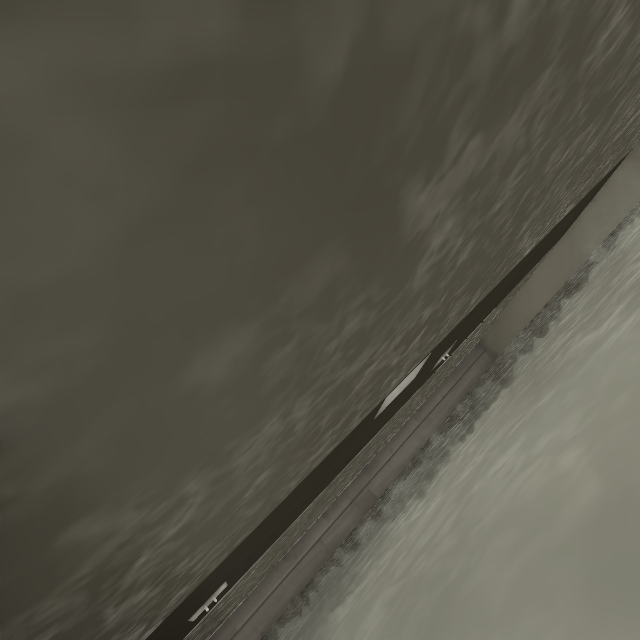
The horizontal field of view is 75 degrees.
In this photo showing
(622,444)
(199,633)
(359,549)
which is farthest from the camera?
(199,633)

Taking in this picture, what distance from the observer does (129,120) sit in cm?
8.9

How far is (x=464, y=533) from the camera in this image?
0.242m

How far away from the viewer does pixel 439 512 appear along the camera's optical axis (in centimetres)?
35.9

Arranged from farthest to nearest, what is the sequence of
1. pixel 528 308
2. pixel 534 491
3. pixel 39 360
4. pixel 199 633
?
pixel 528 308 > pixel 199 633 > pixel 534 491 > pixel 39 360

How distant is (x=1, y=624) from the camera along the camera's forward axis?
19.8cm

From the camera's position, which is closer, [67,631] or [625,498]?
[625,498]

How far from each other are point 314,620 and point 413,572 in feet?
1.209

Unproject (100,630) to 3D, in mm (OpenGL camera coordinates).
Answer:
(-178, -252, -337)

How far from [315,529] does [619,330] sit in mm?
1807

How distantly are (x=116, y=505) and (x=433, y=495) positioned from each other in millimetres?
362

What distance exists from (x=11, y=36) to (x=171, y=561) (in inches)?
15.84

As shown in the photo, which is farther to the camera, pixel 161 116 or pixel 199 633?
pixel 199 633

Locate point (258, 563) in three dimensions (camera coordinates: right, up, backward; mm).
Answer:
(-154, -611, -1044)

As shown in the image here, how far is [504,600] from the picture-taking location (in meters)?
0.139

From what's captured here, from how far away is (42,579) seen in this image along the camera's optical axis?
19.9 cm

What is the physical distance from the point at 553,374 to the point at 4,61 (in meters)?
0.422

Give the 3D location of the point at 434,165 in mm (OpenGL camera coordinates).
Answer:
(63, 86, -230)

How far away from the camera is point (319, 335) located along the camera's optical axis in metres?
0.271

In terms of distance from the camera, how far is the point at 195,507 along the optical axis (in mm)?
313

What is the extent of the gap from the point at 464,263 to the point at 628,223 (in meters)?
0.958

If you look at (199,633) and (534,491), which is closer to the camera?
(534,491)

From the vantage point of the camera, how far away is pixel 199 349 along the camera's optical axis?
171 millimetres
